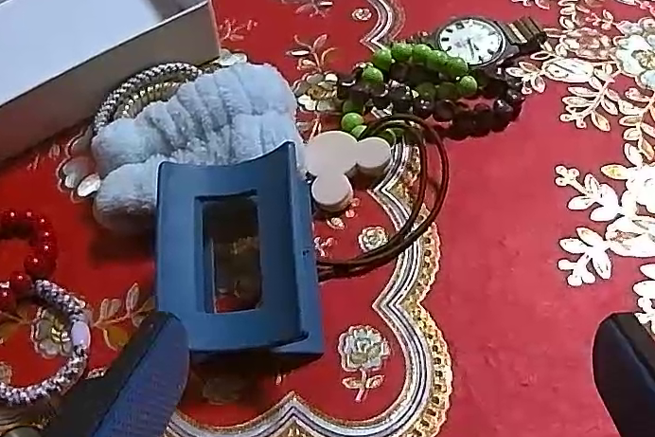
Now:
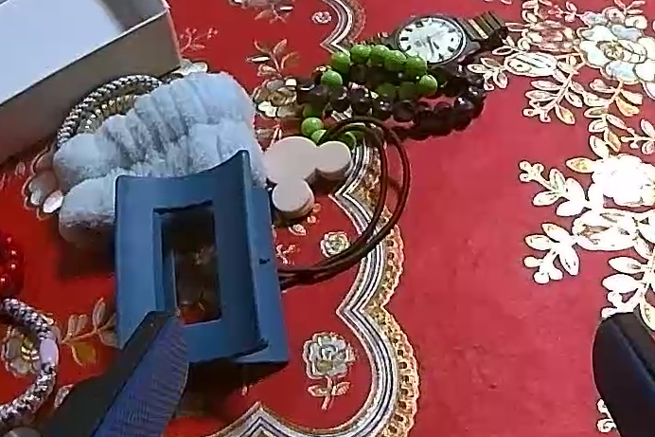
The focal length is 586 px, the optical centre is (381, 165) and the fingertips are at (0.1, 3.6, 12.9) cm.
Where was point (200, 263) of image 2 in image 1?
[236, 252]
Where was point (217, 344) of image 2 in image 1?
[252, 333]
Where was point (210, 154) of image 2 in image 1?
[253, 145]
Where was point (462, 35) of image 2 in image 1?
[502, 38]
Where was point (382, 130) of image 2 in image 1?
[422, 128]
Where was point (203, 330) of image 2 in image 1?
[237, 319]
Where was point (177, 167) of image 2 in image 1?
[219, 156]
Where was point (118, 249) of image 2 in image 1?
[159, 235]
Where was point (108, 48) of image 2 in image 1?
[148, 35]
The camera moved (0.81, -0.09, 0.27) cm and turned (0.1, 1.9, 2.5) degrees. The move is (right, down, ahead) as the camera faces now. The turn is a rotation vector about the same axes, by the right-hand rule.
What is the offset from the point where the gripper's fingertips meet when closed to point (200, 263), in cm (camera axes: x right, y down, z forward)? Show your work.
In image 1: (236, 252)
Lens distortion: too large to triangulate
Estimated depth ≈ 20.1 cm
Right of the camera ≈ -6.5 cm
Down from the camera ≈ 3.5 cm
Offset = (right, down, depth) - fingertips = (-6.5, 3.5, 20.1) - (0.1, 3.6, 12.9) = (-6.6, -0.1, 7.2) cm
Between the fingers? no
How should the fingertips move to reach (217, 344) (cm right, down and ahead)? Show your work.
In image 1: (252, 333)
Lens distortion: too large to triangulate
Estimated depth ≈ 16.2 cm
Right of the camera ≈ -4.8 cm
Down from the camera ≈ 5.3 cm
Offset = (right, down, depth) - fingertips = (-4.8, 5.3, 16.2) - (0.1, 3.6, 12.9) = (-4.9, 1.7, 3.3) cm
Between the fingers? no
